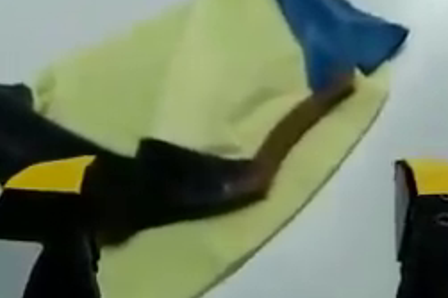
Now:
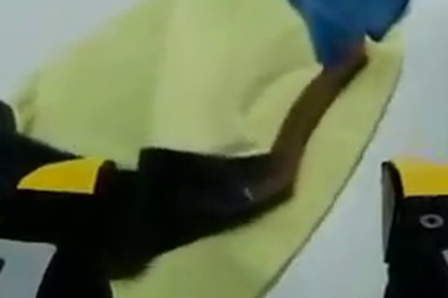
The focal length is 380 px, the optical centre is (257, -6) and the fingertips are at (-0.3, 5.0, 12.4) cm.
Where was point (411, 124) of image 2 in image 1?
[385, 150]
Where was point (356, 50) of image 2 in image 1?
[344, 81]
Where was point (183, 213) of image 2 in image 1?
[169, 198]
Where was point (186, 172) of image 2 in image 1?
[177, 164]
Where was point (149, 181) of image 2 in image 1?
[144, 166]
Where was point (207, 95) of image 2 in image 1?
[205, 104]
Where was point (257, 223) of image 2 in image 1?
[230, 216]
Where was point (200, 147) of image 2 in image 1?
[193, 145]
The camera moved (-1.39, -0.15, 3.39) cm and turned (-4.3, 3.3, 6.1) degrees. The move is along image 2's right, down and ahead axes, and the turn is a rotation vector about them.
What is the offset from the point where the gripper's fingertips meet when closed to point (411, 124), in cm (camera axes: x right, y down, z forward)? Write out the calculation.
Same point in image 1: (385, 150)
Lens distortion: noticeable, but triangulation still works here
Corrected for the turn = (385, 150) rotated by (4.3, -3.3, -6.1) degrees = (372, 103)
Parallax in x = 372 - 411 = -39 px
Pixels from centre = 372 - 257 = 115 px
Depth = (focal length × move right - pixels from centre × move ahead) / parallax = (380 × (-1.39) - 115 × 3.39) / (-39) = (-528.2 - 389.85) / (-39) = -918.05 / (-39) = 23.5 cm
Right of the camera ≈ 10.6 cm
Down from the camera ≈ 8.9 cm
Offset = (right, down, depth) - fingertips = (10.6, 8.9, 23.5) - (-0.3, 5.0, 12.4) = (10.9, 3.9, 11.1) cm
Between the fingers? no
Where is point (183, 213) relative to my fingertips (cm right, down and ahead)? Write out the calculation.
Same point in image 1: (169, 198)
Lens distortion: noticeable, but triangulation still works here
Corrected for the turn = (169, 198) rotated by (4.3, -3.3, -6.1) degrees = (170, 174)
Parallax in y = 174 - 213 = -39 px
Pixels from centre = 174 - (-6) = 180 px
Depth = (focal length × move down - pixels from centre × move ahead) / parallax = (380 × (-0.15) - 180 × 3.39) / (-39) = (-57 - 610.2) / (-39) = -667.2 / (-39) = 17.1 cm
Right of the camera ≈ -3.8 cm
Down from the camera ≈ 11.4 cm
Offset = (right, down, depth) - fingertips = (-3.8, 11.4, 17.1) - (-0.3, 5.0, 12.4) = (-3.5, 6.4, 4.7) cm
Between the fingers? no
